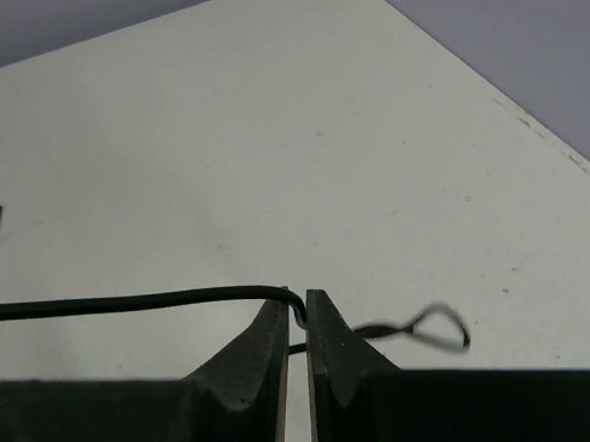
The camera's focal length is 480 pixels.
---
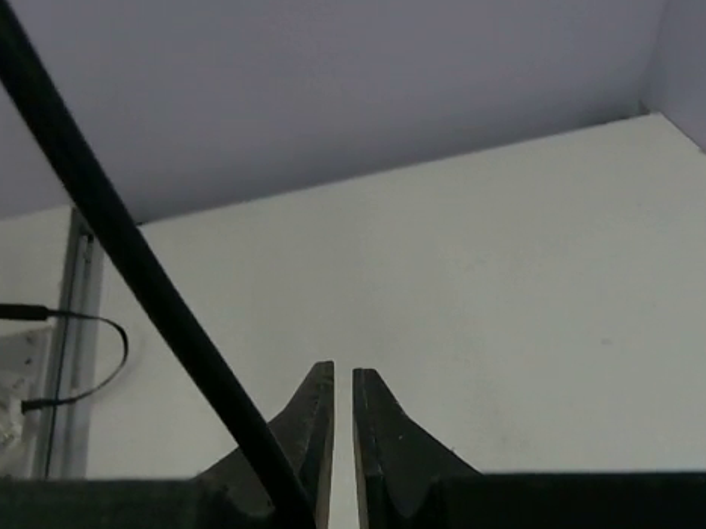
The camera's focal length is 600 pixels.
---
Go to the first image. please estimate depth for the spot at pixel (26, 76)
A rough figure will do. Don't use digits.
fifty-nine centimetres
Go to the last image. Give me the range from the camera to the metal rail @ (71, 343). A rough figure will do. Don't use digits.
fifty-seven centimetres
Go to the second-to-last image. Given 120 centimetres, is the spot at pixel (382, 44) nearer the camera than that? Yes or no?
yes
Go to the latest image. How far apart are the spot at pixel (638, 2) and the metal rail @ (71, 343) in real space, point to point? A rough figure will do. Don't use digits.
seventy-two centimetres
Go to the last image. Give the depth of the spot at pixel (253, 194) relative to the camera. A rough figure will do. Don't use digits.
seventy-five centimetres
